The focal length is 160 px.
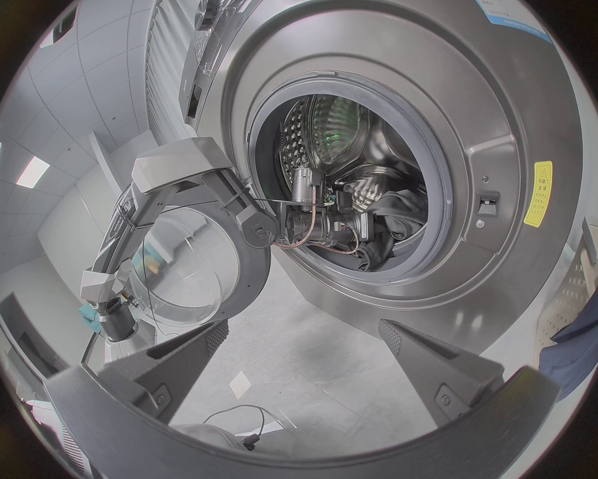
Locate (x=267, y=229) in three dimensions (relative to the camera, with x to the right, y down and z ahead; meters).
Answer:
(-0.047, -0.012, 0.234)

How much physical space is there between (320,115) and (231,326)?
985 mm

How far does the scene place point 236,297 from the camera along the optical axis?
427 millimetres

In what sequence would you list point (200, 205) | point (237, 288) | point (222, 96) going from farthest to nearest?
point (237, 288) > point (200, 205) > point (222, 96)

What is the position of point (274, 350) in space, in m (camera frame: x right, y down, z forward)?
(-0.097, 0.435, 0.550)

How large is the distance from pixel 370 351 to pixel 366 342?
0.032m

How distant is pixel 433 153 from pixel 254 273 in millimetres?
418

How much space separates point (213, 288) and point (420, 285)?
472mm

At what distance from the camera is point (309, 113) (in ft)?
1.371

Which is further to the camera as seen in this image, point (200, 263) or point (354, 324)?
point (354, 324)

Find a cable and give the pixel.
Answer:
[251,440]

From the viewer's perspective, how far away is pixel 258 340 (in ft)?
2.017

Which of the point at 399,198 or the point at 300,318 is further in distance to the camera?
the point at 300,318

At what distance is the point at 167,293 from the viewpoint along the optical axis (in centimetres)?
36.9

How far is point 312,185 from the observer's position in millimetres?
250

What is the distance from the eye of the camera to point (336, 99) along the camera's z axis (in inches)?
13.81

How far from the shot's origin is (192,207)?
1.022ft

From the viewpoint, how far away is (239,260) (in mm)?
388
